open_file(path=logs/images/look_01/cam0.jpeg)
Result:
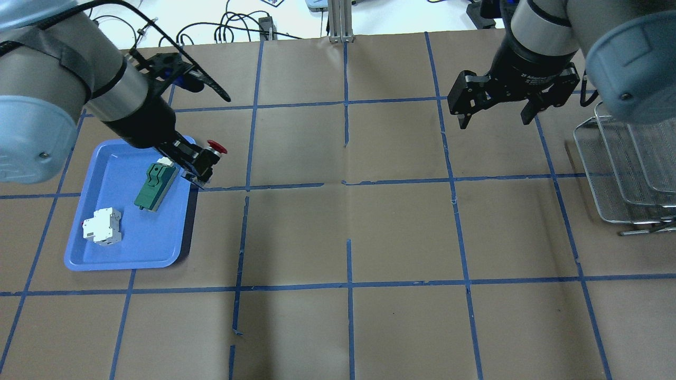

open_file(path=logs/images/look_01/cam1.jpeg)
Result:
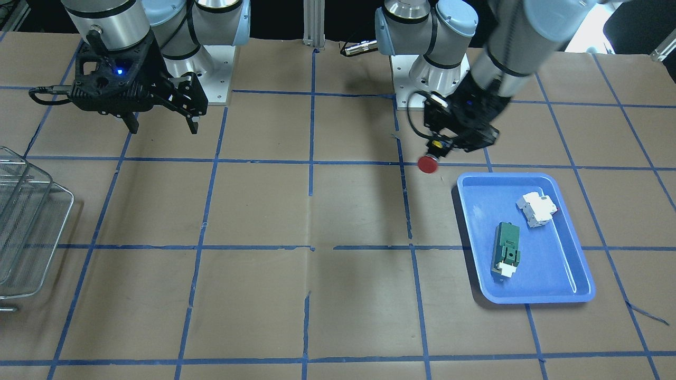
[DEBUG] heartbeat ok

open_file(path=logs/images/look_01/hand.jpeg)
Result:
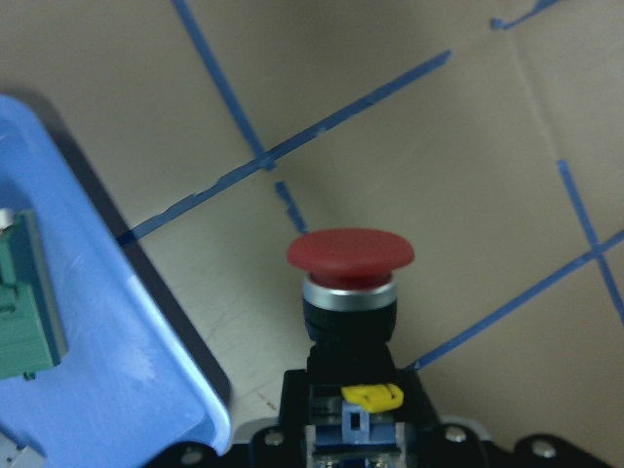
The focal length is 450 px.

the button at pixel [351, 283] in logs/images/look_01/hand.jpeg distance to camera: 126mm
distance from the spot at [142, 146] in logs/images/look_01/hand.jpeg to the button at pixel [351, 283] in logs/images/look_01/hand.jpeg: 293mm
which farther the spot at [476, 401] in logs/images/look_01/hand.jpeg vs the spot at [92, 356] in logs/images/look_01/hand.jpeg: The spot at [476, 401] in logs/images/look_01/hand.jpeg
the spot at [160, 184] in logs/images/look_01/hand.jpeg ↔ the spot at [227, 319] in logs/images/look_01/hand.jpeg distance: 127mm
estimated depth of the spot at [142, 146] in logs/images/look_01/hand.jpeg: 363mm
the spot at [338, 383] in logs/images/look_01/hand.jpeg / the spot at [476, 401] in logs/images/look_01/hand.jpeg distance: 361mm
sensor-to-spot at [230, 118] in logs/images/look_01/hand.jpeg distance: 372mm
